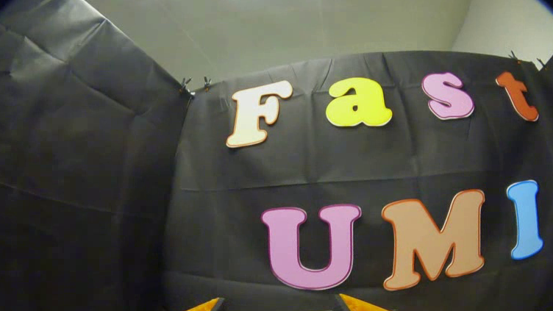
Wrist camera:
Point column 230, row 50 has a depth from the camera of 193.4 cm.
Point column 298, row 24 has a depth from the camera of 167.0 cm.
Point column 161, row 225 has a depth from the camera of 78.4 cm.
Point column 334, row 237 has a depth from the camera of 65.2 cm.
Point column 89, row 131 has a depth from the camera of 50.7 cm.
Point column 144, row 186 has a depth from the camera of 73.0 cm.
